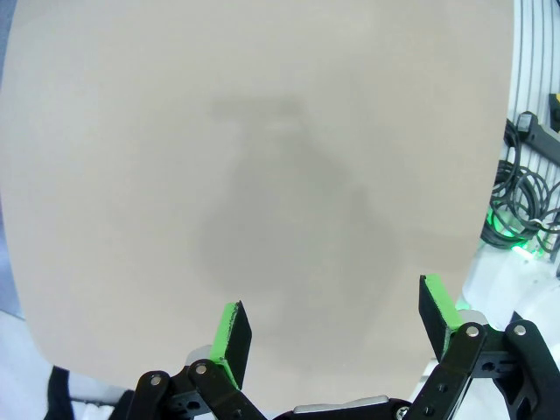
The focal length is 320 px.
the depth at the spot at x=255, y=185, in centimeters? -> That's 29.3 cm.
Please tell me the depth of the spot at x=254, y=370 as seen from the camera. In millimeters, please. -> Looks like 367 mm.
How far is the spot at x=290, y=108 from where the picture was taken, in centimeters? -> It's roughly 27.1 cm from the lens.
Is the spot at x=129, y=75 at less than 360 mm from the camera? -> yes
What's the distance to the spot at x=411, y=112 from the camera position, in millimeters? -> Estimated at 274 mm.
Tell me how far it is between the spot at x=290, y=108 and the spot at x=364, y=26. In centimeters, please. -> It's about 10.7 cm.
